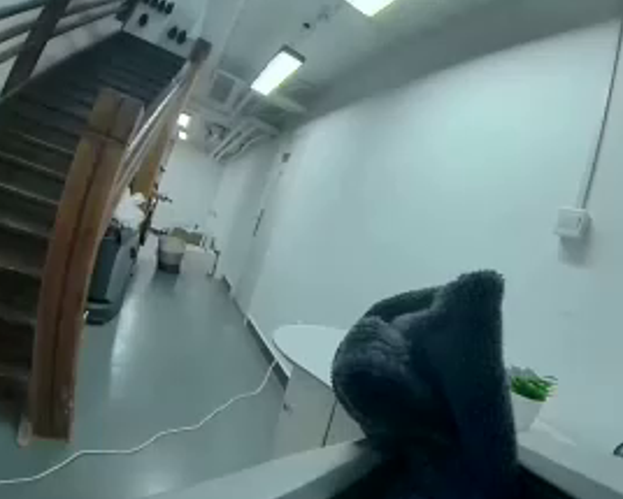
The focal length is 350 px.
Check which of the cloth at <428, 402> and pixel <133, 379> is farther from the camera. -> pixel <133, 379>
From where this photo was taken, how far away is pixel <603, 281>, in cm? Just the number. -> 70.9
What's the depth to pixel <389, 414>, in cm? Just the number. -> 7.7
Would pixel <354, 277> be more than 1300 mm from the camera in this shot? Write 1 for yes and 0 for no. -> 1
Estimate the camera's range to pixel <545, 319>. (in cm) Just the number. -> 84.7
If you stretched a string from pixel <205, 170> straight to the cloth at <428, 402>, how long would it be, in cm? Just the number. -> 608.8
